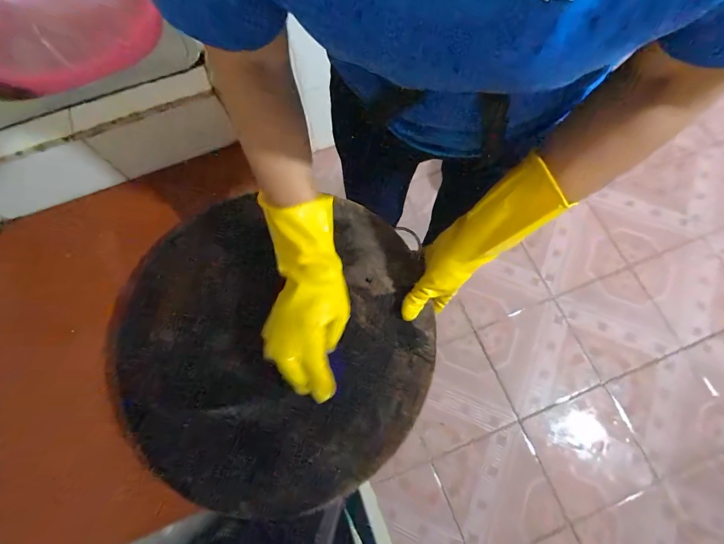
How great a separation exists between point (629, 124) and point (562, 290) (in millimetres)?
1080

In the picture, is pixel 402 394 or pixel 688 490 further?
pixel 688 490

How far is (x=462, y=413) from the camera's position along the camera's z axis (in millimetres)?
1153

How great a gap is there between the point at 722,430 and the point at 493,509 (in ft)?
2.421

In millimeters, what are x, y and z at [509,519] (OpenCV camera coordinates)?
(435, 728, 1051)

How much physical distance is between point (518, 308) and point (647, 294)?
1.501 feet

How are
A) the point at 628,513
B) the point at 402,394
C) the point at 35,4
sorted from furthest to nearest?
1. the point at 628,513
2. the point at 35,4
3. the point at 402,394

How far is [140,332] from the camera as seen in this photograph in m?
0.489

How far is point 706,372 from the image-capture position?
1145 millimetres

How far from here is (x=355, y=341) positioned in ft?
1.589

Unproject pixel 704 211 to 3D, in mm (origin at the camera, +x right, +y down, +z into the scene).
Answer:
(1301, -228, 1355)

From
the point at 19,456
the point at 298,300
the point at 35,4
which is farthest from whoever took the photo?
the point at 35,4

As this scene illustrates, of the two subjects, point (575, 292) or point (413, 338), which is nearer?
point (413, 338)

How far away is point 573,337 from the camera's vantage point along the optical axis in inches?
47.40

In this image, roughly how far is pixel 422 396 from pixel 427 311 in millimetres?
109

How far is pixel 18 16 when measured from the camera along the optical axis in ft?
1.988

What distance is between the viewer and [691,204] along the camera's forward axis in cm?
138.6

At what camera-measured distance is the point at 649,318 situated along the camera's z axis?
47.88 inches

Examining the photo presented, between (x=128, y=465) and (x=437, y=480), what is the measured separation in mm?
856

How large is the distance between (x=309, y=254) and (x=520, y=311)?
102.2 centimetres

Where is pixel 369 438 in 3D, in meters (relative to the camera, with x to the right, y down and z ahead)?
(0.009, 0.205, 0.438)

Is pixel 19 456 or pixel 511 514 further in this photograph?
pixel 511 514

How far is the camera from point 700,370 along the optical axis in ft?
3.762
